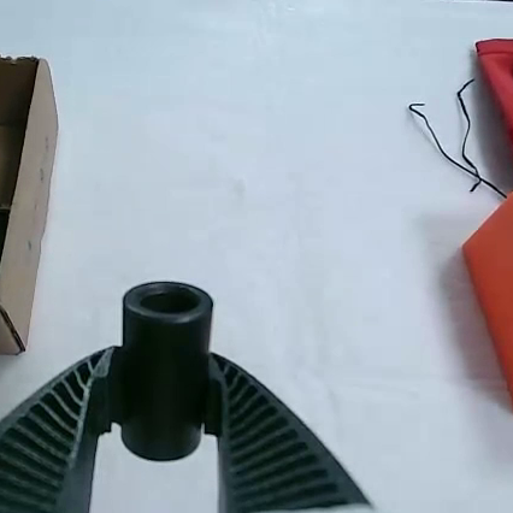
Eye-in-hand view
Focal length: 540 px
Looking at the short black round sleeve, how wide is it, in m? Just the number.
0.021
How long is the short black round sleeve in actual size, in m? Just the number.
0.045
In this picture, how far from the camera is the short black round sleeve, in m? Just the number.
0.122
